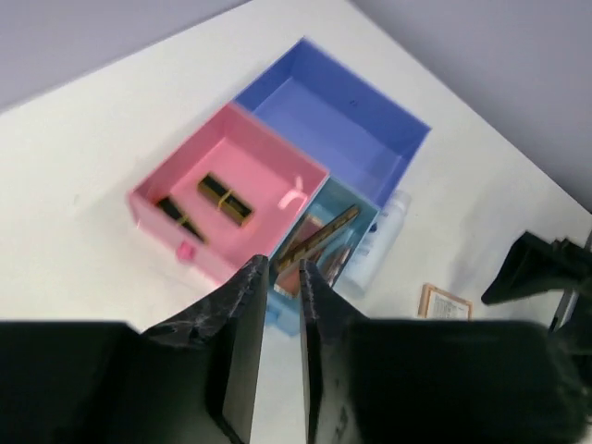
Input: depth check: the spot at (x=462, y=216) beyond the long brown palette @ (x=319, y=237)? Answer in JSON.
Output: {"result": true}
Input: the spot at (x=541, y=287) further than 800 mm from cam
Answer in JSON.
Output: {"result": false}
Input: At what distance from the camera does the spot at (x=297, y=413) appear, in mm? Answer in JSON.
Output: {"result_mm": 383}
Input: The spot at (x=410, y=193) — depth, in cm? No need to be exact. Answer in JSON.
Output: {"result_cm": 54}
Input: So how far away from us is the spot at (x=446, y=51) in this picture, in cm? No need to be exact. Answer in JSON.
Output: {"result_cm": 67}
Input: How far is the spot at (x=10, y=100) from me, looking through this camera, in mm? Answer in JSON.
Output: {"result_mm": 422}
